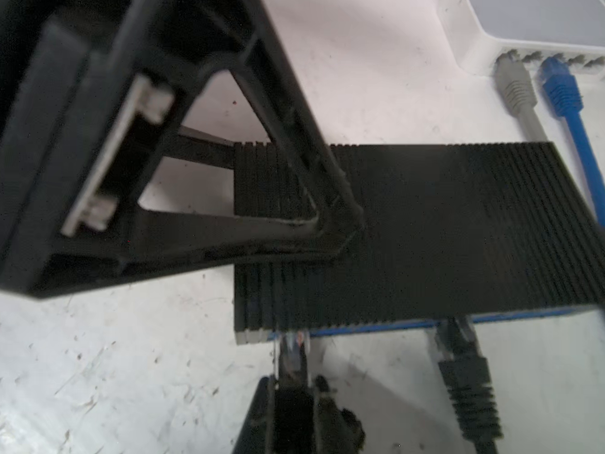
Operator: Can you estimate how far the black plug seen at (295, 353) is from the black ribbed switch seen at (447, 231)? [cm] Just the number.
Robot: 7.0
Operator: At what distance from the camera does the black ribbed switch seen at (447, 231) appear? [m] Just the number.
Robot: 0.117
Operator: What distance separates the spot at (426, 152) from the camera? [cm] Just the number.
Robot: 13.3
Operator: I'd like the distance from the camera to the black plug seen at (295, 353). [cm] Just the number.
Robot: 9.6
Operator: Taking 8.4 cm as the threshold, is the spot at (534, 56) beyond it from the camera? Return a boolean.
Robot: True
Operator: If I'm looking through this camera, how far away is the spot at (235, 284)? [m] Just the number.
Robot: 0.100
